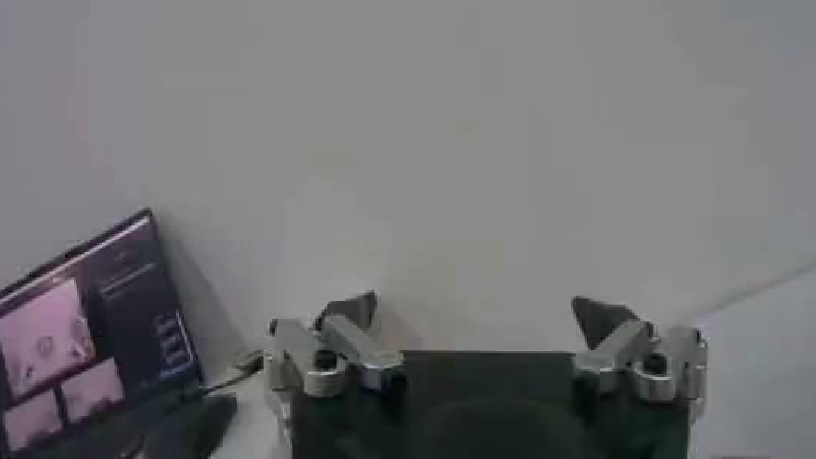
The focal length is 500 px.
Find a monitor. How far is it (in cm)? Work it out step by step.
Pixel: (81, 339)
Edges: (45, 265), (110, 416)
Apparent size = √((110 - 45)² + (416 - 265)²) = 164 px
True size ≈ 25.0 cm
Depth = focal length × true size / apparent size = 500 × 25.0 / 164 = 76.2 cm
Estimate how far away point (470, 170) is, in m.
0.638
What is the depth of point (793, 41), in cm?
55.1
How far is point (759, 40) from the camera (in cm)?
55.6
